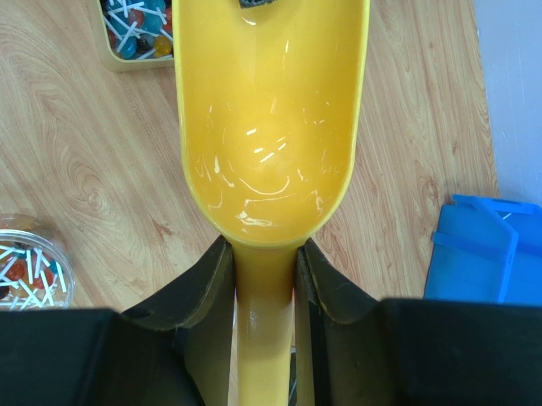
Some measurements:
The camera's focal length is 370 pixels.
Input: Compute the depth of the spot at [367, 216] in camera coordinates.
Output: 462mm
Input: Okay, the spot at [180, 314] versus the spot at [495, 63]: which one's closer to the camera?
Output: the spot at [180, 314]
Input: How far from the camera would you say the spot at [110, 225] is?
Output: 309mm
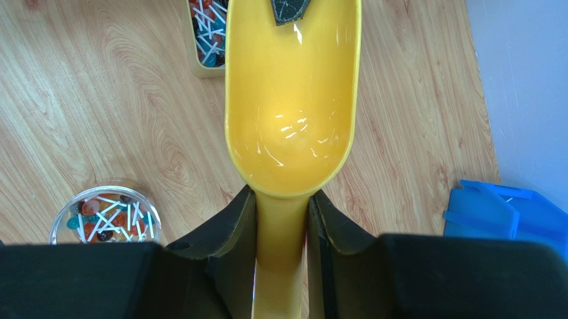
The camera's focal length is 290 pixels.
Input: Compute the depth of the spot at [32, 34] in camera coordinates.
Output: 258mm
Input: Okay, the spot at [285, 27] versus the spot at [124, 17]: which one's closer to the camera?
Output: the spot at [285, 27]
Input: How far from the camera would you say the spot at [534, 113] is?
Output: 470mm
